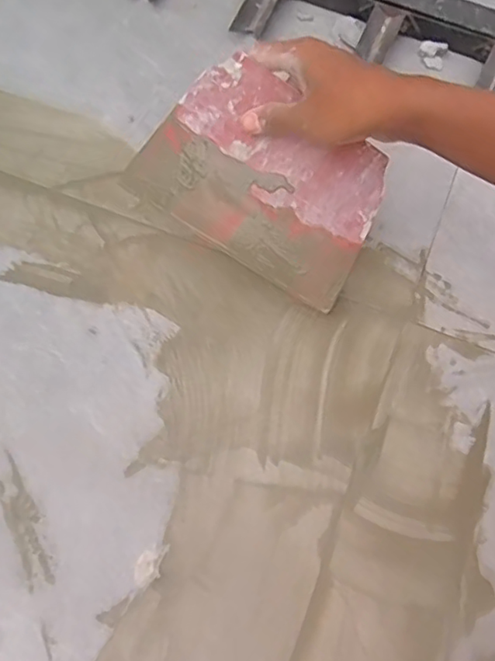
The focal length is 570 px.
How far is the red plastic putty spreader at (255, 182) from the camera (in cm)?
48.1
